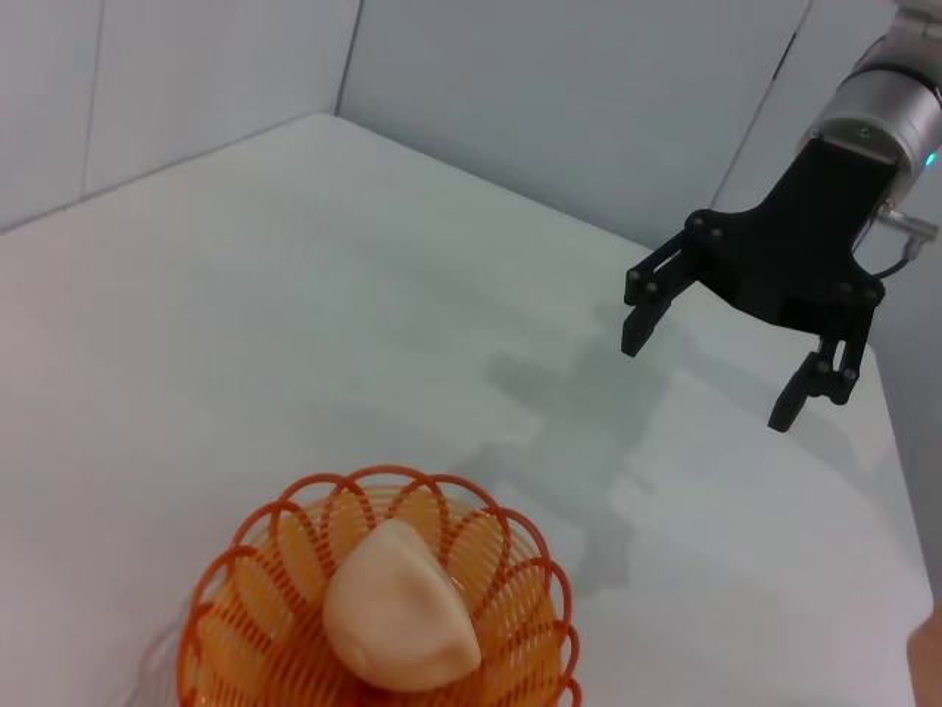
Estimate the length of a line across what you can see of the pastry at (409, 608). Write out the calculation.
True size ≈ 4.7 cm
Edge pixels: (340, 658), (450, 580)
Size in the image = √((450 − 340)² + (658 − 580)²) = 135 px
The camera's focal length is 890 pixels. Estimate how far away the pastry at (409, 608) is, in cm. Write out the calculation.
Depth = focal length × true size / size in the image = 890 × 4.7 / 135 = 31.0 cm
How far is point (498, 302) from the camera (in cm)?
67.3
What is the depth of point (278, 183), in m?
0.722
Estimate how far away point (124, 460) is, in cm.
41.3
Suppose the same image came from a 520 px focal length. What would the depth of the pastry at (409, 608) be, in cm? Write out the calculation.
Depth = focal length × true size / size in the image = 520 × 4.7 / 135 = 18.1 cm
